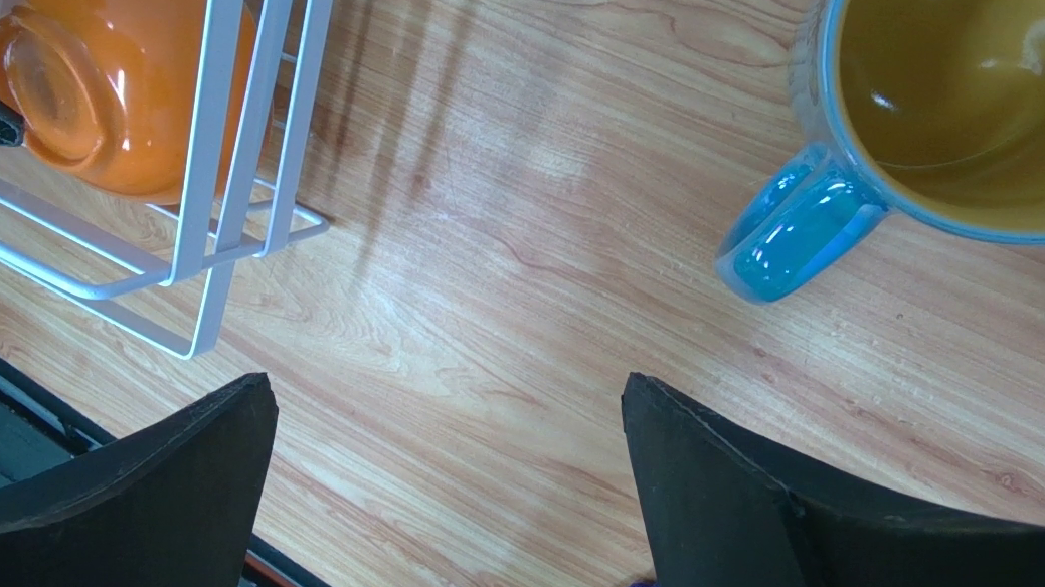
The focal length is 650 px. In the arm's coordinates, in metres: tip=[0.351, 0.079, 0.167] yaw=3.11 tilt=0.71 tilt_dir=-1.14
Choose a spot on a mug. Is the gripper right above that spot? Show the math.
Mug: pixel (946, 68)
Where the gripper would land: (574, 268)
Gap right in the image ≈ 0.123 m
Gap up in the image ≈ 0.077 m
Image right, in the arm's axes = (cos(yaw), sin(yaw)) = (cos(3.11), sin(3.11)) = (-1.000, 0.032)
Image up, in the arm's axes = (-sin(yaw), cos(yaw)) = (-0.032, -1.000)
Move = gap right * image right + gap up * image up = 0.123 * (-1.000, 0.032) + 0.077 * (-0.032, -1.000) = (-0.125, -0.073) m
Goal = tip + move = (0.351, 0.079) + (-0.125, -0.073) = (0.226, 0.006) m
Length of the move = sqrt((-0.125)^2 + (-0.073)^2) = 0.145 m
Lined up (within 0.02 m)? 0.145 >= 0.02, so no
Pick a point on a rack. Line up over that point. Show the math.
Rack: pixel (160, 272)
Where the gripper would land: (574, 268)
Gap right in the image ≈ -0.129 m
Gap up in the image ≈ 0.010 m
Image right, in the arm's axes = (cos(yaw), sin(yaw)) = (cos(3.11), sin(3.11)) = (-1.000, 0.032)
Image up, in the arm's axes = (-sin(yaw), cos(yaw)) = (-0.032, -1.000)
Move = gap right * image right + gap up * image up = -0.129 * (-1.000, 0.032) + 0.010 * (-0.032, -1.000) = (0.129, -0.014) m
Goal = tip + move = (0.351, 0.079) + (0.129, -0.014) = (0.480, 0.065) m
Length of the move = sqrt(0.129^2 + (-0.014)^2) = 0.130 m
Lined up to begin with (within 0.02 m)? 0.130 >= 0.02, so no
